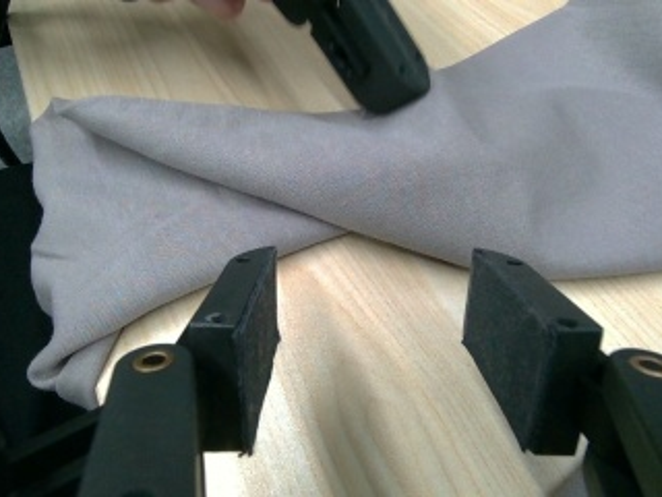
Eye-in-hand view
> How do the point at (x=553, y=150) and the fabric at (x=398, y=164) compare, which is closer to the camera?
the fabric at (x=398, y=164)
> How do the point at (x=609, y=172) and the point at (x=590, y=425) compare, which is closer to the camera?
the point at (x=590, y=425)
> How do the point at (x=582, y=290) and the point at (x=199, y=123) compare, which is closer to the camera?
the point at (x=582, y=290)
> Measure how far the fabric at (x=398, y=164) and the point at (x=199, y=123) are from each other. Round it. Write numbers in words.
eight centimetres
> Is the separation between the point at (x=288, y=193) and the camera under 30 centimetres? Yes or no?
yes
> Estimate how far from the lens the point at (x=58, y=237) is. Round it. Write numbers in words.
sixteen centimetres
> What's the length of the vector from the point at (x=58, y=237) to the point at (x=582, y=290)? Round it. Write numbers in words.
eighteen centimetres
